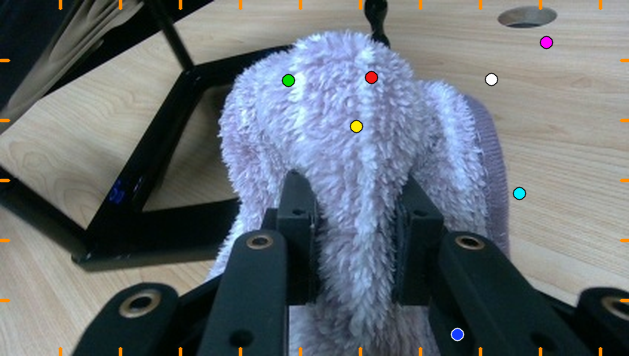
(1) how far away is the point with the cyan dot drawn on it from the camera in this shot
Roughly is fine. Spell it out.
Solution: Seven inches
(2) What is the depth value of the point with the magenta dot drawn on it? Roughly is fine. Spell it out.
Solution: Eleven inches
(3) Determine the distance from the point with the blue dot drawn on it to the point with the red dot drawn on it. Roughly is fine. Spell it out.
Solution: Three inches
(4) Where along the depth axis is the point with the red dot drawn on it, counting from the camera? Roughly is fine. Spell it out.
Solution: Four inches
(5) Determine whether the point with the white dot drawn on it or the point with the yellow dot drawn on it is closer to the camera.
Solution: The point with the yellow dot drawn on it
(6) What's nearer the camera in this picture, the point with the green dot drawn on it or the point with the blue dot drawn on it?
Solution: The point with the blue dot drawn on it
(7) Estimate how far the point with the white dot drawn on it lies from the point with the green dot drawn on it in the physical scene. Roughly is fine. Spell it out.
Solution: Nine inches
